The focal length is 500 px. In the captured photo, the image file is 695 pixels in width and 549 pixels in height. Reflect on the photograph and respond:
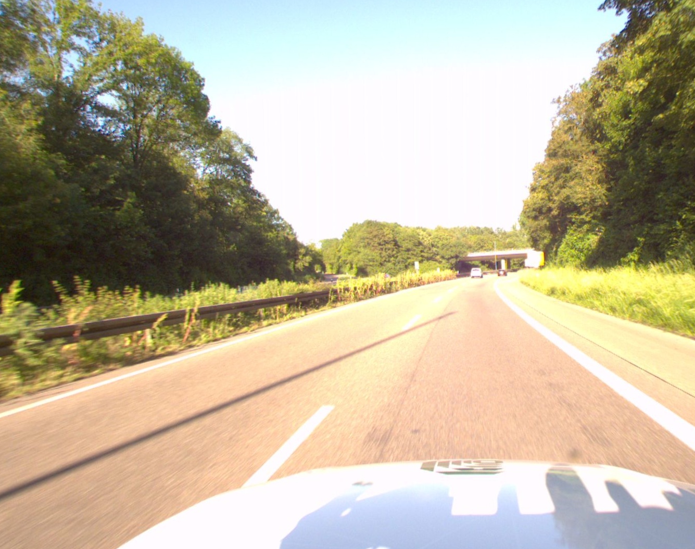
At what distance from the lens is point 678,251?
62.7 feet

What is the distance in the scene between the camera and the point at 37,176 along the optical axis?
29.3 m

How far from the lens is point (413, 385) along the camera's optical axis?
6.83 metres

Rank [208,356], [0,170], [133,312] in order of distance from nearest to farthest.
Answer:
[208,356] < [133,312] < [0,170]

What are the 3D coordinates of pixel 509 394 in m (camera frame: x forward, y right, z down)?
(5.91, 2.00, 1.45)

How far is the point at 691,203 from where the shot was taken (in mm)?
17230

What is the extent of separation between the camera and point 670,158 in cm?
1814

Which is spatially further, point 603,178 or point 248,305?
point 603,178

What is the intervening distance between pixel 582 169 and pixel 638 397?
1349 inches

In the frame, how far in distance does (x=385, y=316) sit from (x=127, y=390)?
35.3 ft

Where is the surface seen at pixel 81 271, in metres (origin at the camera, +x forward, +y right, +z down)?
(36.98, -16.36, -0.18)

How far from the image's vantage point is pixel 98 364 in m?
9.48

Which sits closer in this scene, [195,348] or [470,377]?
[470,377]

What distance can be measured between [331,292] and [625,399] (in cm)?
1864

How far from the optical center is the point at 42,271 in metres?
33.3

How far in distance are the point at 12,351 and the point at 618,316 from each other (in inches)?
572

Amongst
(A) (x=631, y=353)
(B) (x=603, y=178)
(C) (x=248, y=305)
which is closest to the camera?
(A) (x=631, y=353)

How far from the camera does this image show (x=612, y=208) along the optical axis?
96.1 feet

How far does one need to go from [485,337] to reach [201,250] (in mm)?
48485

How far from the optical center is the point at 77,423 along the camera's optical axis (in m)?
6.07

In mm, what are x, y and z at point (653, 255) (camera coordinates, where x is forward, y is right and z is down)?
(21658, 14625, -908)

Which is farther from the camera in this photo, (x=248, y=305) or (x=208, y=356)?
(x=248, y=305)

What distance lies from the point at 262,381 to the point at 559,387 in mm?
4183
